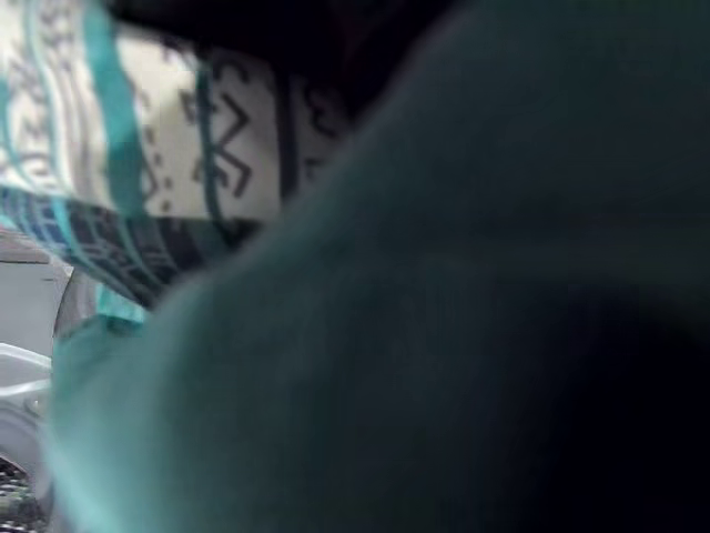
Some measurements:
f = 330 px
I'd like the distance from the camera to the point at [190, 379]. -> about 5.2 centimetres
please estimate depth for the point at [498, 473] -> about 3.9 centimetres
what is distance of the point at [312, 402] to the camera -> about 4.7 centimetres
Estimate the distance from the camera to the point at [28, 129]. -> about 6.3 centimetres
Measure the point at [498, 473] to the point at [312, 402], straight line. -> about 2.5 centimetres
